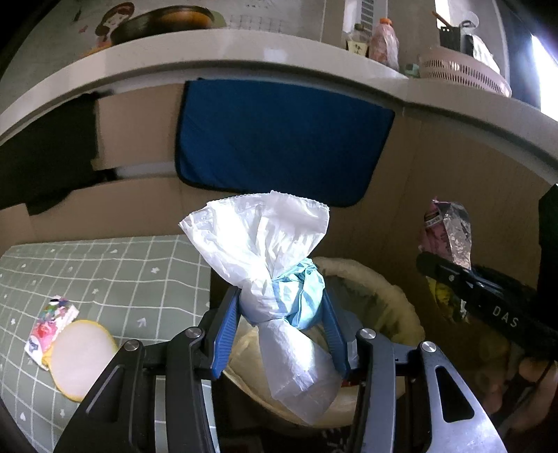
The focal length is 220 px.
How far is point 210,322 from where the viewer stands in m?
0.085

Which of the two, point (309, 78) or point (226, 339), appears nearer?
point (226, 339)

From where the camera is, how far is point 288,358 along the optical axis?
0.273 ft

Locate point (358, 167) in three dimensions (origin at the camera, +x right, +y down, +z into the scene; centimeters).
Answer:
(15.2, -13.1, 37.8)

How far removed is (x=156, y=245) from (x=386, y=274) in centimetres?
47.6

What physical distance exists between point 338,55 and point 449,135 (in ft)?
0.730

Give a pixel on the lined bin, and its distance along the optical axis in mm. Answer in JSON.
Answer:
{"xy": [380, 300], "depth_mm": 285}

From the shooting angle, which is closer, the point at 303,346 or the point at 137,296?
the point at 303,346

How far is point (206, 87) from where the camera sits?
24.6 centimetres

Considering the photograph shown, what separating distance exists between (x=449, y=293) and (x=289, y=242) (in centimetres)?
15.6

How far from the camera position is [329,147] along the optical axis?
0.345 metres

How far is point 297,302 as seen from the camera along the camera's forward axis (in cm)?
10.5

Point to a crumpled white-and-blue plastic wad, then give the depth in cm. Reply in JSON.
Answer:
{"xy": [276, 279], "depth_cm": 11.2}

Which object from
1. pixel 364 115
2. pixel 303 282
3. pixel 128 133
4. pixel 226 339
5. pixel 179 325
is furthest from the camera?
pixel 364 115

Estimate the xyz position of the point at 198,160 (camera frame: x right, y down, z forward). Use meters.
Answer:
(-0.126, -0.116, 0.303)

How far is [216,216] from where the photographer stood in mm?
125

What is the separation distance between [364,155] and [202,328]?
396 mm

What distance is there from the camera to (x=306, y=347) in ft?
0.289

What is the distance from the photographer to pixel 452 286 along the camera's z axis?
12.3 centimetres
